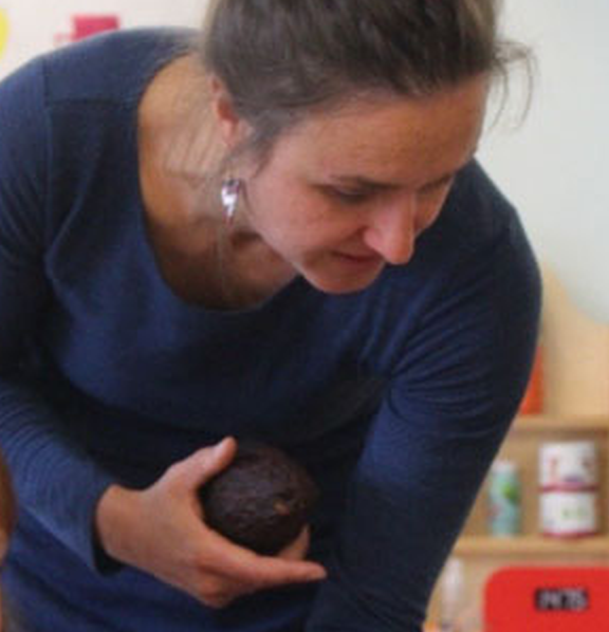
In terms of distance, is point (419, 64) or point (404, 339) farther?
point (404, 339)

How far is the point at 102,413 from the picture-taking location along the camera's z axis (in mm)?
1564

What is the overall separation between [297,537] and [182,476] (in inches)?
3.9

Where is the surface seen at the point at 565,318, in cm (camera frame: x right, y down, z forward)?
(43, 0, 329)

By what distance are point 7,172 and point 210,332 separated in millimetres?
184

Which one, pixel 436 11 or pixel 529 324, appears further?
pixel 529 324

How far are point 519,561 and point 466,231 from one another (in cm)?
194

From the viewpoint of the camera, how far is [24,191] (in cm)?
143

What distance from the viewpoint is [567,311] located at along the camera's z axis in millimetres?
3296

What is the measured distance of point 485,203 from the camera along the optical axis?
1.43 meters

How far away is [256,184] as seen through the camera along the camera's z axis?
4.26ft

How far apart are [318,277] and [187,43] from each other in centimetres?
23

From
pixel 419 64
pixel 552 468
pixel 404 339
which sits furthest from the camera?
pixel 552 468

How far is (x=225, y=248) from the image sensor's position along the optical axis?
1.45 m

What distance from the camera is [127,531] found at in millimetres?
1432

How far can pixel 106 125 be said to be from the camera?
55.9 inches

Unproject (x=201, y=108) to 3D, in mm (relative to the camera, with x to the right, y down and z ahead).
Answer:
(-71, -142, 1398)

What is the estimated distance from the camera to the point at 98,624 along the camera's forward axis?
160 cm

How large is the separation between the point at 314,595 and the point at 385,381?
0.58 feet

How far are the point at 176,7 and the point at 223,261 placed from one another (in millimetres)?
1823

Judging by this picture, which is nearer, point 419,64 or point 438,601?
point 419,64

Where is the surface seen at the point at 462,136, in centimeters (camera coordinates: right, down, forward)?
(10, -11, 123)

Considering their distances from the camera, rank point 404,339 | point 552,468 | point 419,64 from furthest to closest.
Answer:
point 552,468 → point 404,339 → point 419,64
